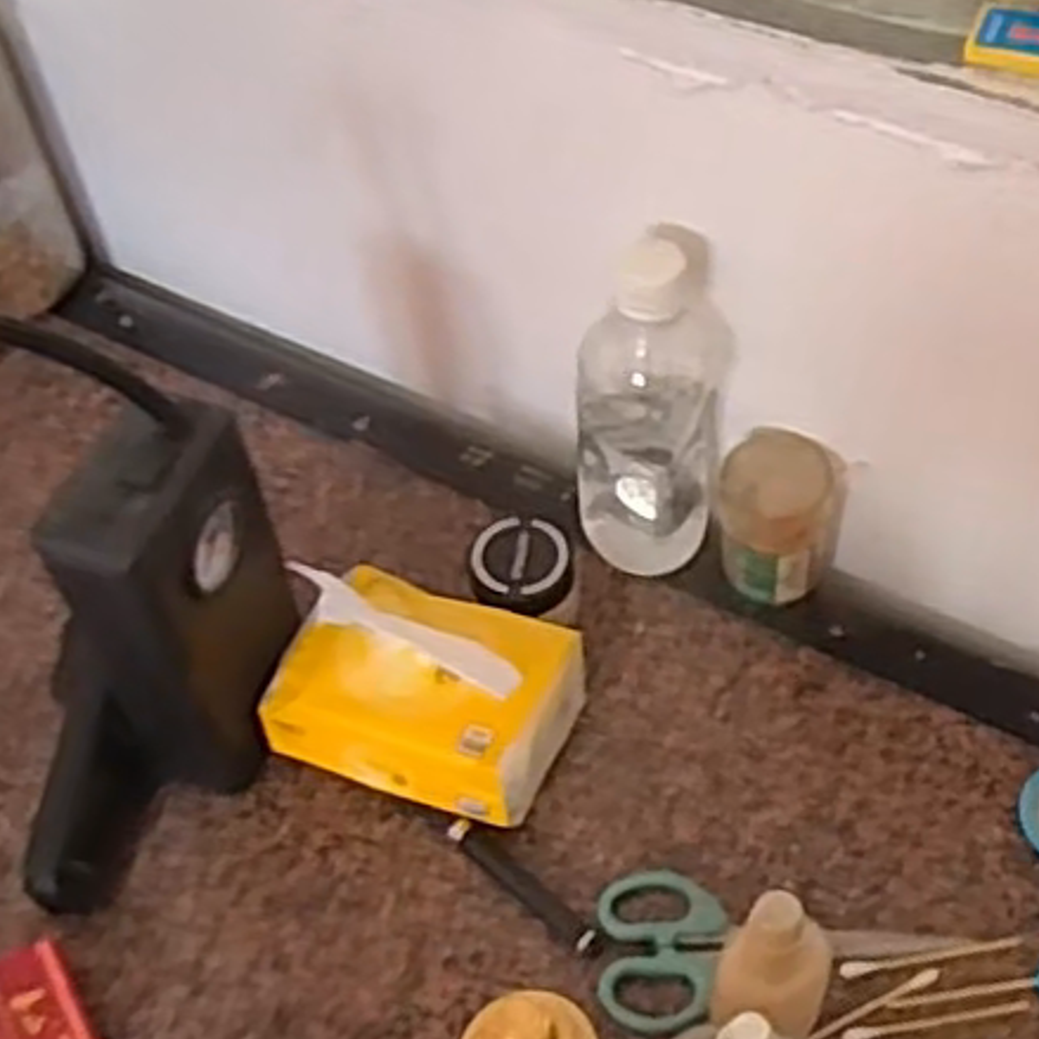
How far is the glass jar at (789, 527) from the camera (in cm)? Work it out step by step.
Opposite edges: (780, 427), (780, 606)
True size: about 8.6 cm
Size in the image = 606 - 427 = 179 px
Focal length: about 1470 px
Distance = focal length * true size / size in the image = 1470 * 8.6 / 179 = 70.6 cm
